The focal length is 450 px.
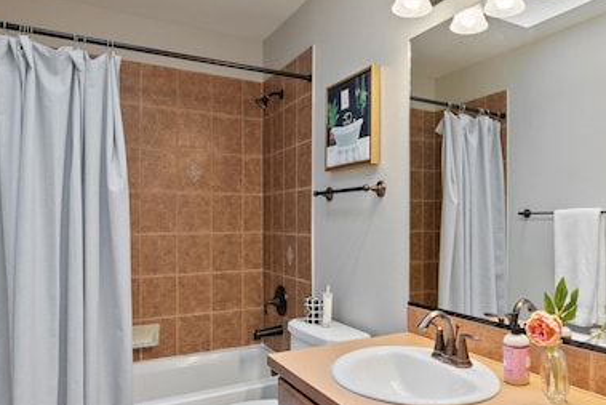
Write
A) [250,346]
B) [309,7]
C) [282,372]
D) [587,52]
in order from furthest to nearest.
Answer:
1. [250,346]
2. [309,7]
3. [282,372]
4. [587,52]

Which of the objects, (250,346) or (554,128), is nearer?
(554,128)

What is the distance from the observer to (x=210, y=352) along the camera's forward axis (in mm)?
2907

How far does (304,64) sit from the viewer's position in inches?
102

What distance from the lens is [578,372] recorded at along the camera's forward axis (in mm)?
1033

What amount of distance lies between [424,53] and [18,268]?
1.84m

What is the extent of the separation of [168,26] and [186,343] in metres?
1.95

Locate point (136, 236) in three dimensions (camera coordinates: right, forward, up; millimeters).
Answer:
(-961, 2842, -206)

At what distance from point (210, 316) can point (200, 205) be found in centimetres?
71

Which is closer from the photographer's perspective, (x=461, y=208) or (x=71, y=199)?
(x=461, y=208)

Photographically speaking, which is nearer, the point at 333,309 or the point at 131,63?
the point at 333,309

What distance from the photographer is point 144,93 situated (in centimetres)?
291

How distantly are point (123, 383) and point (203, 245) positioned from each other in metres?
1.00

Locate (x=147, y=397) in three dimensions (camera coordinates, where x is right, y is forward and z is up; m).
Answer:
(-0.86, 2.68, -1.12)

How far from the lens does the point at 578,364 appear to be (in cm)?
104

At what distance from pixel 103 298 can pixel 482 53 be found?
196cm

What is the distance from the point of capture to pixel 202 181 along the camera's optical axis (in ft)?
9.89

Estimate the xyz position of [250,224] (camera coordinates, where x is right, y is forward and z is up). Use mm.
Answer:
(-335, 3132, -156)

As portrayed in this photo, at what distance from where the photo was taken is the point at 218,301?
3.00 metres

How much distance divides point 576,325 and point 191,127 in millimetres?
2495

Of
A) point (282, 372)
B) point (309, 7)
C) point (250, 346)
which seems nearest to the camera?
point (282, 372)

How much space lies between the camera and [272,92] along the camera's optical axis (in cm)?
304

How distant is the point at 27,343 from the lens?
2011 mm
